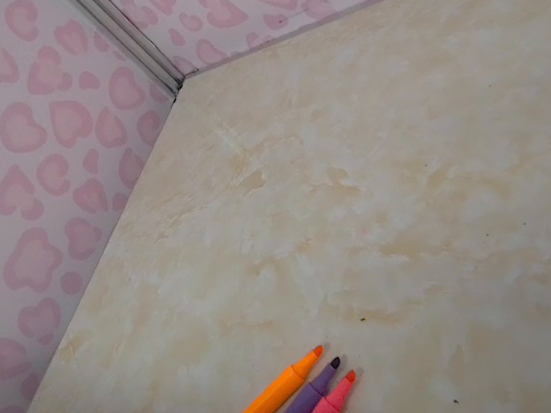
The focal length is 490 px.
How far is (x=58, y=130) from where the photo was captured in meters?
0.730

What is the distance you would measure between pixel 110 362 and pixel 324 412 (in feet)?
0.975

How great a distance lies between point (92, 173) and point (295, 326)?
497 millimetres

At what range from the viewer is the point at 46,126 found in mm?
715

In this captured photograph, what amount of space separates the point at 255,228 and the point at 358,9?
0.923 ft

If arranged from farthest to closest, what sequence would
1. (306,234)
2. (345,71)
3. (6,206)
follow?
(6,206) → (345,71) → (306,234)

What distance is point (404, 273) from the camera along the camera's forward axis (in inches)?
14.87

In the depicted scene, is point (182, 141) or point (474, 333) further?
point (182, 141)

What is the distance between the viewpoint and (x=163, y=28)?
782 millimetres

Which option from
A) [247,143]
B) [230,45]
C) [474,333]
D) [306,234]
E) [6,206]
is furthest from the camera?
[230,45]

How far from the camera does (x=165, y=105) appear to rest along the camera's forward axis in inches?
34.50

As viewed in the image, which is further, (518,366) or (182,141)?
(182,141)

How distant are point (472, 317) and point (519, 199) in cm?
8.3

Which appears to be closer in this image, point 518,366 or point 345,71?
point 518,366

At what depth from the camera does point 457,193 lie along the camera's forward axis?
385 millimetres

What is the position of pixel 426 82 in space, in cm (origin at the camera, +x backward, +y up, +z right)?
(-45.9, 10.6, 13.4)

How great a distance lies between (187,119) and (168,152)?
0.193ft

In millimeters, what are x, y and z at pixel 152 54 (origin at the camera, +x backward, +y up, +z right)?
(-828, 251, -219)

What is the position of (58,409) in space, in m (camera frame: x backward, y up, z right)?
(-0.562, -0.223, -0.257)

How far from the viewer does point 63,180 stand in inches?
28.89

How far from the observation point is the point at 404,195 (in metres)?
0.413

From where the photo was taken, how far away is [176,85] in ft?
2.845

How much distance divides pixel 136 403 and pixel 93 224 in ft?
1.185
